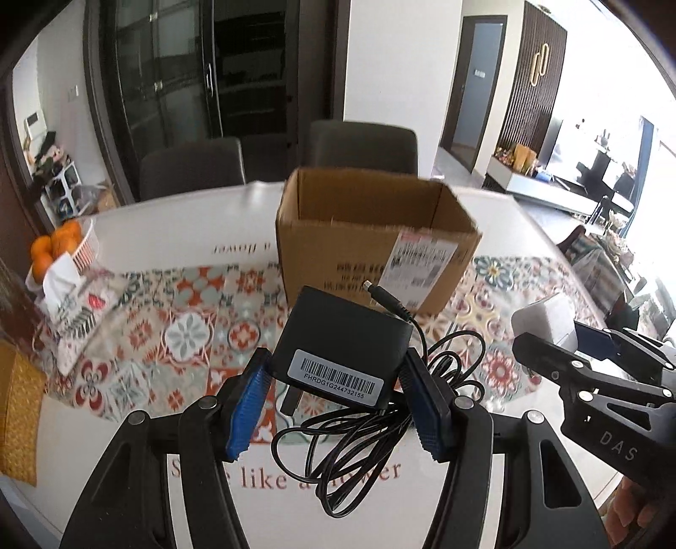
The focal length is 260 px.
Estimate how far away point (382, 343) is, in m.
0.104
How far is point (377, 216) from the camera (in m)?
0.417
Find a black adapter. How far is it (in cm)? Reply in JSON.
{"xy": [339, 349], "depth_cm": 10.2}
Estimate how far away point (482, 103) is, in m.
2.522
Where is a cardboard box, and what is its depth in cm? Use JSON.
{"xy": [317, 208], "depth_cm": 41.5}
